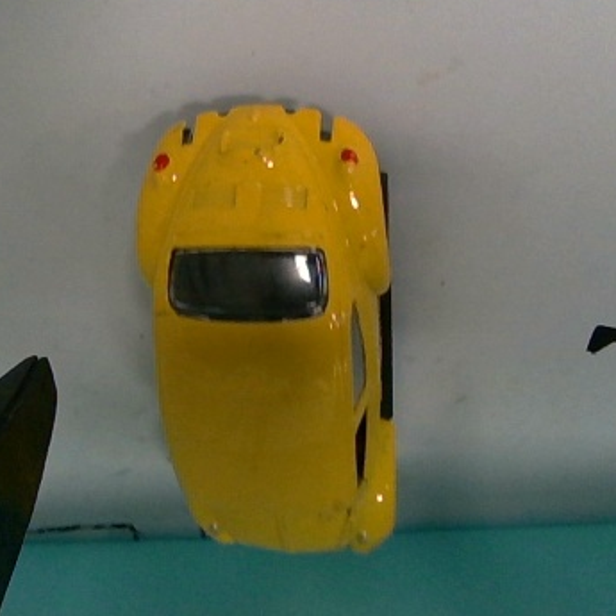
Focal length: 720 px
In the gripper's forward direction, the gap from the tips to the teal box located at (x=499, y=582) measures 0.023 m.
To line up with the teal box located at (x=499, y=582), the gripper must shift right.
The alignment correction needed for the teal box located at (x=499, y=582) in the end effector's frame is 0.046 m to the right and 0.090 m down.
